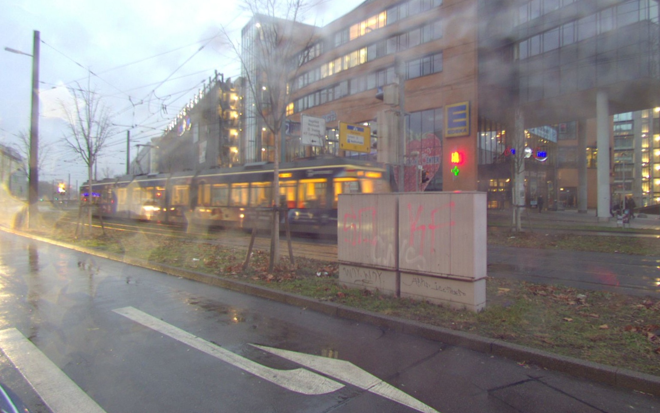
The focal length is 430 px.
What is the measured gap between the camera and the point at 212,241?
58.7 ft

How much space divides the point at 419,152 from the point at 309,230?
31.7ft

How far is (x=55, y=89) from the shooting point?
2071 centimetres

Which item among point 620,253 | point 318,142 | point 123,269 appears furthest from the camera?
point 318,142

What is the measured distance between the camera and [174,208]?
2649 cm

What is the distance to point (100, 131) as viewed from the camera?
55.8 feet

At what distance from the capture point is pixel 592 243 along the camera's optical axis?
15.6 m

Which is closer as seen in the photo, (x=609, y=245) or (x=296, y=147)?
(x=609, y=245)

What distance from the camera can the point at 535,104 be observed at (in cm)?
3653

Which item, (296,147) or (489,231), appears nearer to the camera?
(489,231)

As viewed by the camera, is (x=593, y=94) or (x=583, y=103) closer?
(x=593, y=94)

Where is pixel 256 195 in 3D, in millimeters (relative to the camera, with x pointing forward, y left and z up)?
(20741, 3520, 538)

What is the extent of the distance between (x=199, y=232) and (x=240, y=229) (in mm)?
3538

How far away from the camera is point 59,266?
10.1 metres

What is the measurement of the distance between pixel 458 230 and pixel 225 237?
637 inches

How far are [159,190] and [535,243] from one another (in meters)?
22.8

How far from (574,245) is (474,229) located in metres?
12.3

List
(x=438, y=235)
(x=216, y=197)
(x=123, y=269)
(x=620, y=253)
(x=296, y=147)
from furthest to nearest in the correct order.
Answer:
1. (x=296, y=147)
2. (x=216, y=197)
3. (x=620, y=253)
4. (x=123, y=269)
5. (x=438, y=235)

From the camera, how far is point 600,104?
31.2 meters

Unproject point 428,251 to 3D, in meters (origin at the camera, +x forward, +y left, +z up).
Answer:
(5.63, -1.31, -0.58)

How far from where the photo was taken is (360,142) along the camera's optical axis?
34.1 metres

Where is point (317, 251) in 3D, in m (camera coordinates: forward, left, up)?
(13.84, 0.39, -1.41)

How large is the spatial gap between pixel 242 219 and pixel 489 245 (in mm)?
17208
